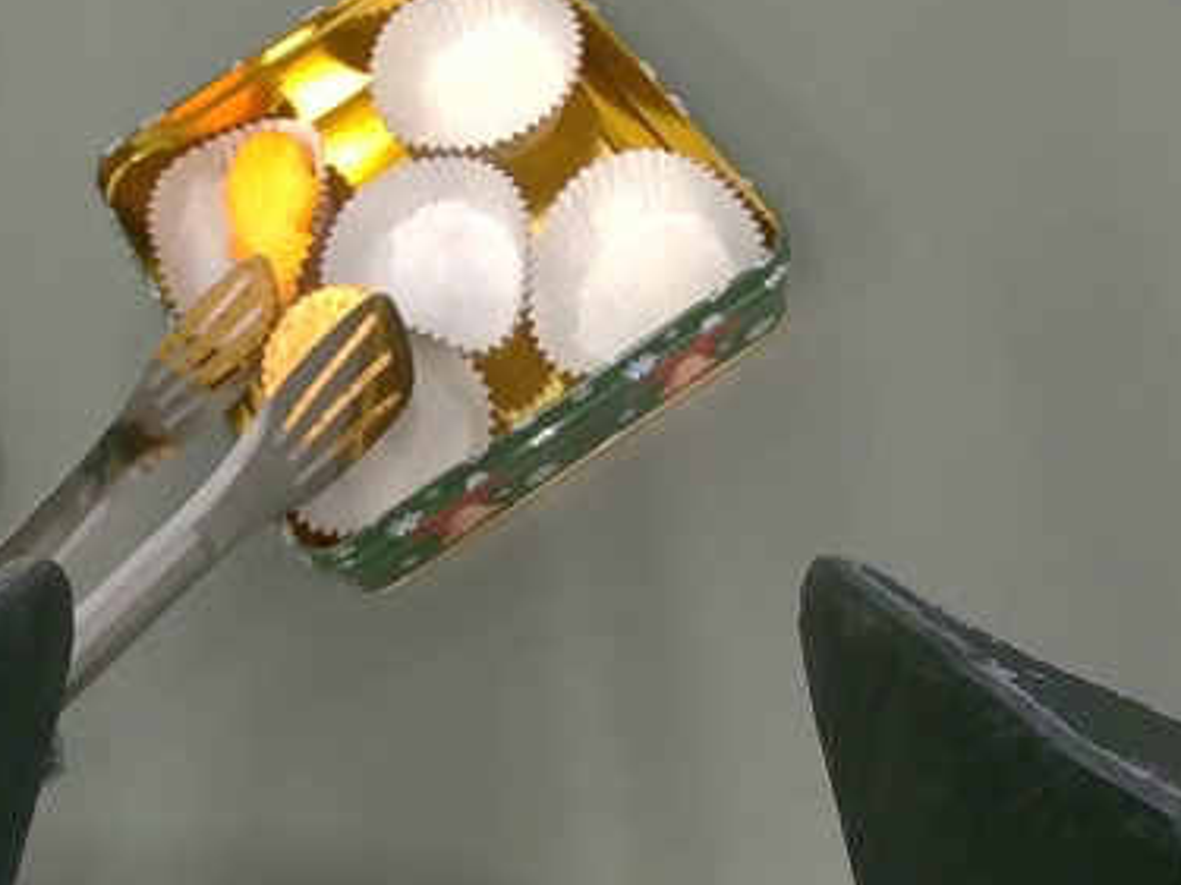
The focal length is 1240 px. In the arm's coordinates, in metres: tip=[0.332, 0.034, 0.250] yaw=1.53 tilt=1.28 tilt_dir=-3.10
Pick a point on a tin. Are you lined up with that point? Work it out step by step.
Tin: at (590, 407)
Where the gripper would land if lowered vertically: (642, 794)
Gap right in the image ≈ -0.005 m
Gap up in the image ≈ 0.105 m
Image right, in the arm's axes = (cos(yaw), sin(yaw)) = (cos(1.53), sin(1.53)) = (0.041, 0.999)
Image up, in the arm's axes = (-sin(yaw), cos(yaw)) = (-0.999, 0.041)
Move = gap right × image right + gap up × image up = -0.005 × (0.041, 0.999) + 0.105 × (-0.999, 0.041) = (-0.105, -0.001) m
New position = tip + move = (0.332, 0.034) + (-0.105, -0.001) = (0.227, 0.033) m
Length of the move = √((-0.105)² + (-0.001)²) = 0.105 m
Lined up (within 0.02 m)? 0.105 ≥ 0.02, so no
